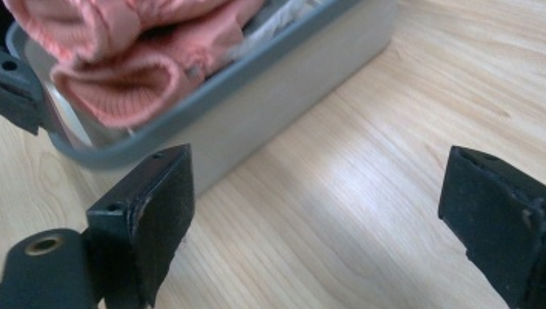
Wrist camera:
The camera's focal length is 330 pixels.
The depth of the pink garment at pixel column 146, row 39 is 21.7 centimetres.
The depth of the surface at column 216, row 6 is 22.7 centimetres.
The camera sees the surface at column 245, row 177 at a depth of 24.7 centimetres.
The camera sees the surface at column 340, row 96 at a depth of 26.8 centimetres.
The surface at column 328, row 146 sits 24.6 centimetres from the camera.
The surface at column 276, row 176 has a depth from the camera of 24.2 centimetres.
